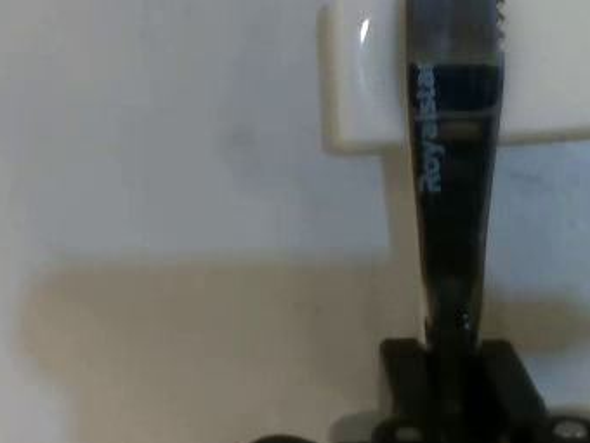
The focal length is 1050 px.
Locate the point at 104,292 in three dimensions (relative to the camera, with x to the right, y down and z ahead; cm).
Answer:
(-4.0, 1.5, 21.8)

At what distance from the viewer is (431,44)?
0.165m

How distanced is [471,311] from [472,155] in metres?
0.026

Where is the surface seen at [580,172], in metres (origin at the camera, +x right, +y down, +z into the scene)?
(0.055, -0.009, 0.206)

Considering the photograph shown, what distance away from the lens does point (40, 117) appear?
21.8 cm

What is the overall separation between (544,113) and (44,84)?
102 mm

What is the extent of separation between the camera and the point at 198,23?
21.4 cm

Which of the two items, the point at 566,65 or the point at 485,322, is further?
the point at 485,322

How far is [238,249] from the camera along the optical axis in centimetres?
21.4

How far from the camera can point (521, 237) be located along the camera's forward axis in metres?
0.208

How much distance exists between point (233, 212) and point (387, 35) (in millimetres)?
49

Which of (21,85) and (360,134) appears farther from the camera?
(21,85)

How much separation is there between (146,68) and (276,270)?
0.050 metres

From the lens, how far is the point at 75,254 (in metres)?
0.218

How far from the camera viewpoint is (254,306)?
0.214m

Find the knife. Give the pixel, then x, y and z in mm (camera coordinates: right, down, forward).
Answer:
[453,63], at (25, -25, 166)

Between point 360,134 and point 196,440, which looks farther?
point 196,440

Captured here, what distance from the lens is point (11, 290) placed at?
22.0 centimetres
